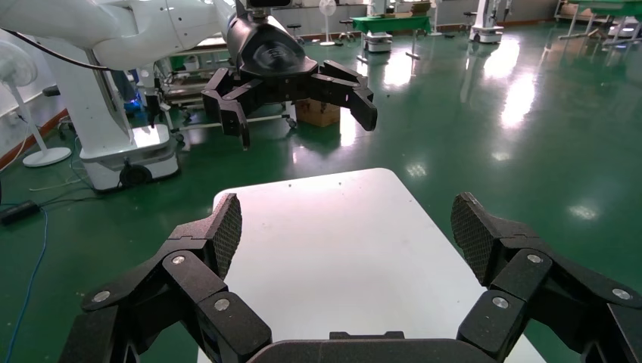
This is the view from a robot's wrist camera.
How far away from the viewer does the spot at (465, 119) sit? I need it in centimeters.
300.3 centimeters
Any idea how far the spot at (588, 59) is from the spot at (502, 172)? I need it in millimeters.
3934 millimeters
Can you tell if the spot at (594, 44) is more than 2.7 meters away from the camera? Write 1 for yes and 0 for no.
1
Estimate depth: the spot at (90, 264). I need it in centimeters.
162.5 centimeters
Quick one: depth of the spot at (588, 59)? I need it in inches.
183.8 inches
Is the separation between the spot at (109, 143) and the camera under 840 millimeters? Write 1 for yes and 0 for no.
0
